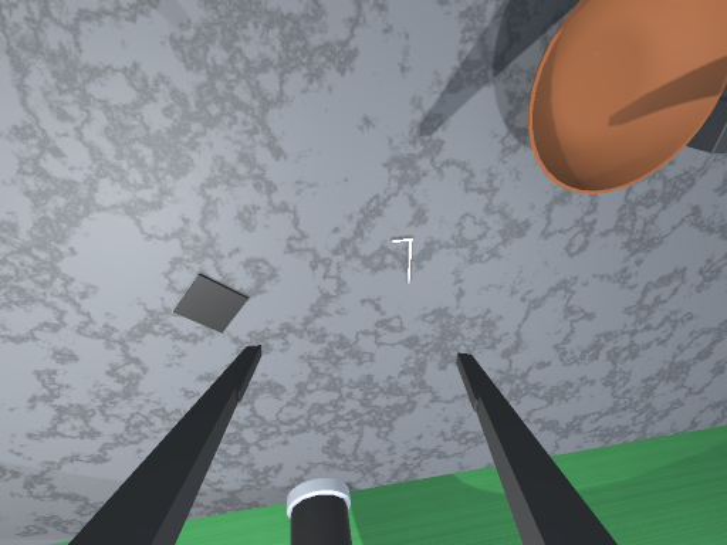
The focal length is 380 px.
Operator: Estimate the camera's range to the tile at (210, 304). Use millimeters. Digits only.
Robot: 349
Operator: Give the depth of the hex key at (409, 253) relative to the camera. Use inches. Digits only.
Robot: 14.0
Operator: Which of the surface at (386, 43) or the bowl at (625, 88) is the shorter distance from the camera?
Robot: surface at (386, 43)
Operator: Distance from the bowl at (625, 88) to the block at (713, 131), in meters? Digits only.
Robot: 0.082
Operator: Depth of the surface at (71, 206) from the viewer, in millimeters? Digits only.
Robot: 287
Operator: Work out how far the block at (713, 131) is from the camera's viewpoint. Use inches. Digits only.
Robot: 12.3
